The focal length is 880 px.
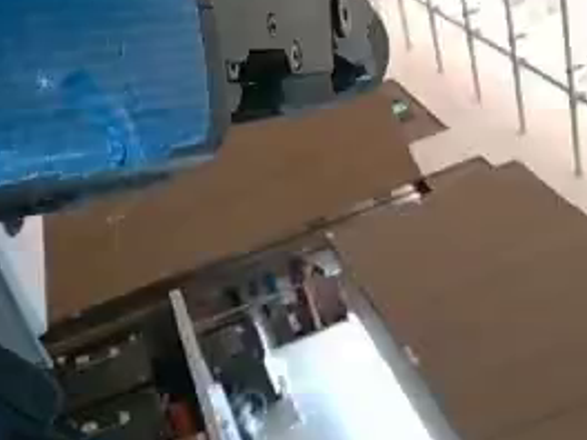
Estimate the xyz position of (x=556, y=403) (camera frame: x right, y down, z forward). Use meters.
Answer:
(0.794, 0.558, 2.649)

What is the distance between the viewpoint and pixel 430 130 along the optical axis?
4.723 m

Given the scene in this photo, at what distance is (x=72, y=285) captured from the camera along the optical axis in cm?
387.4

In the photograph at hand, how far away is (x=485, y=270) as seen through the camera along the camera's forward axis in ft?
10.811

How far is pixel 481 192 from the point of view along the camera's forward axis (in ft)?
12.248

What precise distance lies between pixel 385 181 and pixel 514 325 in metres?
1.172

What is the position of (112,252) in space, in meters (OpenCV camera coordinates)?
(-0.841, 0.152, 4.005)

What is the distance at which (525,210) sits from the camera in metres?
3.540

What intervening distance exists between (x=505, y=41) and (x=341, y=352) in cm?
200.7

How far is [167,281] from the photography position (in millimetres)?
3775

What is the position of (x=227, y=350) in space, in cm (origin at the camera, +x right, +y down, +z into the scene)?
(-27.4, 54.1, 357.5)

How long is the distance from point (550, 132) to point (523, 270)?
1.376 metres

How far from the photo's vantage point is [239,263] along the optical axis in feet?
12.482

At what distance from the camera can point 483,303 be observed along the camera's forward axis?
3.140 meters

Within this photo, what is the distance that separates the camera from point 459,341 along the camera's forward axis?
3.009 meters
